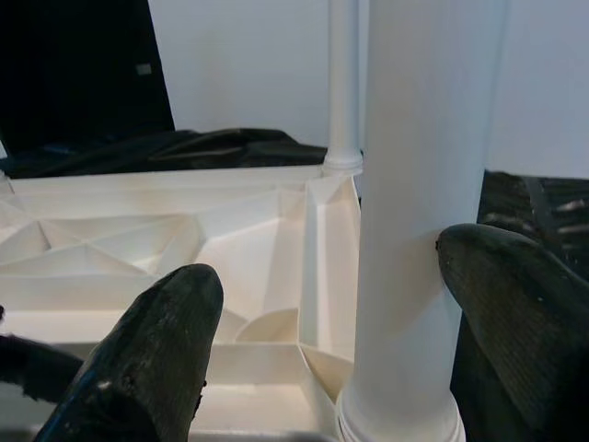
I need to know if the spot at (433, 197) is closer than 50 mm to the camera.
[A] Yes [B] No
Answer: B
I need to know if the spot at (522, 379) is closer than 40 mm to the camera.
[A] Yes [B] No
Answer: B
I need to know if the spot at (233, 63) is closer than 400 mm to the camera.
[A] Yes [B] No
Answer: B
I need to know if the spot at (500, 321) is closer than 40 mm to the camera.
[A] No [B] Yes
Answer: A
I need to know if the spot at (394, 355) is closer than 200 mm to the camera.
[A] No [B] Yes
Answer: B
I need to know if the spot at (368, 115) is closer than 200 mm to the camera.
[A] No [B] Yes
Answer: B
